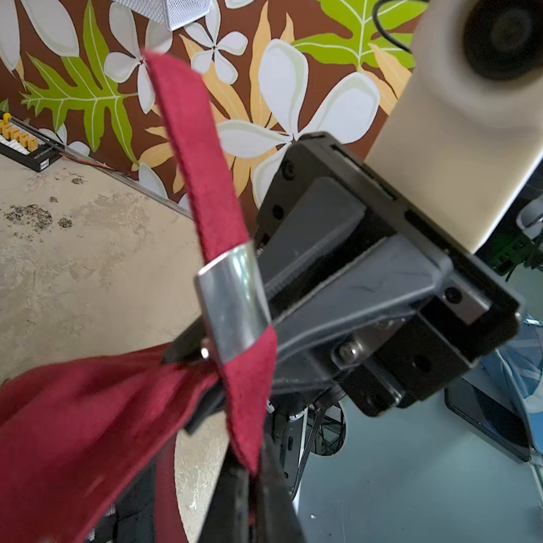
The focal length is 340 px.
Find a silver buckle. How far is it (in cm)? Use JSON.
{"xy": [227, 280], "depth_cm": 6.9}
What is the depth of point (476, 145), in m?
0.100
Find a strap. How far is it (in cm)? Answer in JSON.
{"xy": [180, 88], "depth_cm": 6.8}
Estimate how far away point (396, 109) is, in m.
0.115
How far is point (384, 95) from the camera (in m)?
0.491
